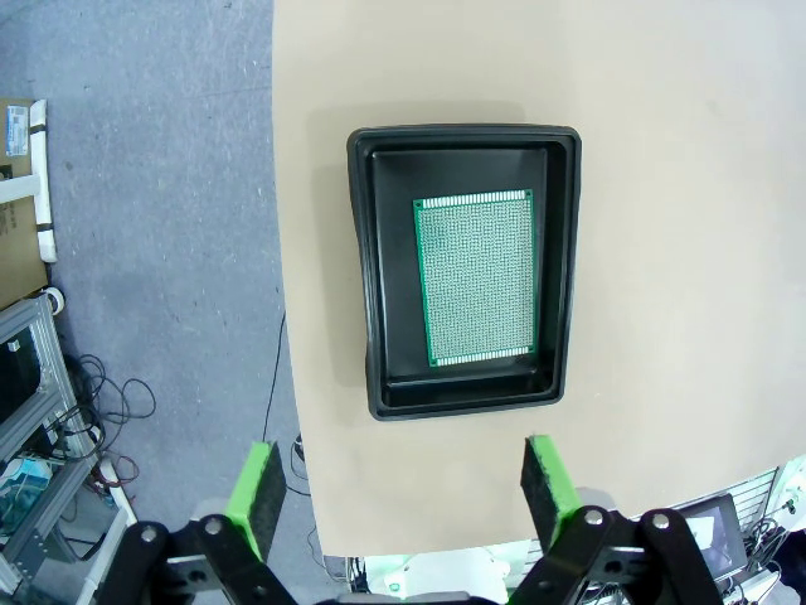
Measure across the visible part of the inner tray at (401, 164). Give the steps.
True size ≈ 13.1 cm
Opposite edges: (363, 275), (572, 258)
Size in pixels = √((572 - 363)² + (275 - 258)²) = 210 px
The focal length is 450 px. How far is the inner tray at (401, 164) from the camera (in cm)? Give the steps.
Depth = focal length · true size / size in pixels = 450 · 13.1 / 210 = 28.1 cm
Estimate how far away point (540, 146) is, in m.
0.27
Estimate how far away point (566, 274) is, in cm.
27.6
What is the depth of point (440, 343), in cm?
31.8
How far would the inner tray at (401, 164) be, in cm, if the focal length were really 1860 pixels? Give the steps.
Depth = focal length · true size / size in pixels = 1860 · 13.1 / 210 = 116.0 cm
